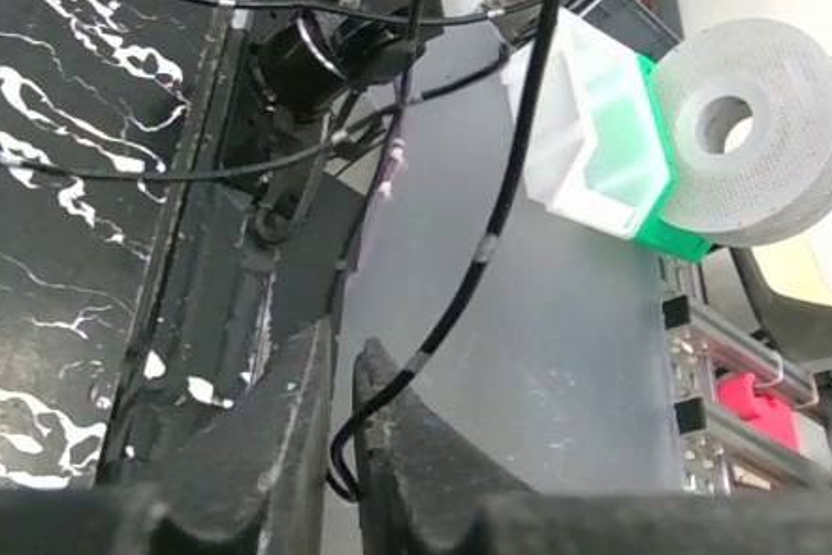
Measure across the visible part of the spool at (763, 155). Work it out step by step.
Real size ≈ 19.9 cm
Edges: (754, 19), (770, 241)
Apparent size = √((770 − 754)² + (241 − 19)²) = 223 px
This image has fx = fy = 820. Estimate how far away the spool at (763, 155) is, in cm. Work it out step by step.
Depth = focal length × real size ÷ apparent size = 820 × 19.9 ÷ 223 = 73.2 cm
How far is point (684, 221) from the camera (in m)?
0.744
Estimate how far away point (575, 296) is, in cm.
71.0
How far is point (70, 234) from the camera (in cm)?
41.8
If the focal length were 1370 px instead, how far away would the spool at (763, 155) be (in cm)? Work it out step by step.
Depth = focal length × real size ÷ apparent size = 1370 × 19.9 ÷ 223 = 122.3 cm
